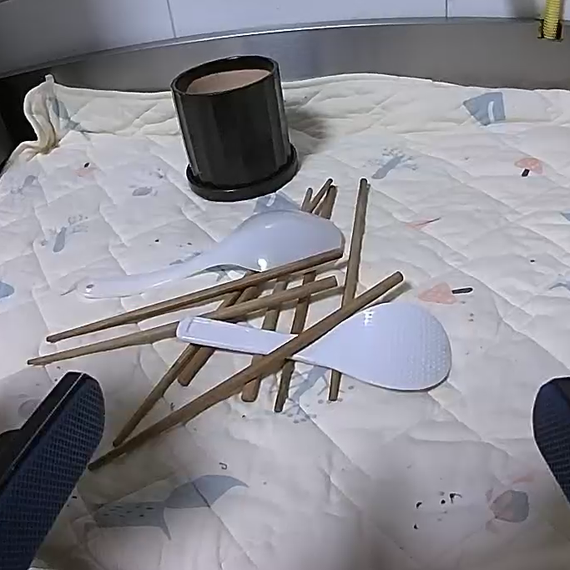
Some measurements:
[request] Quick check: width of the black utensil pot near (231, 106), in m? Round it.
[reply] 0.10 m
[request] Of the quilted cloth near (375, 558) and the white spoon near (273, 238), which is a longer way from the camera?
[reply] the white spoon
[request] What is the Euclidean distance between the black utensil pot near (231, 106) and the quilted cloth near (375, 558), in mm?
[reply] 361 mm
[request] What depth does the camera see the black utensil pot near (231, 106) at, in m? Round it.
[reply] 0.43 m
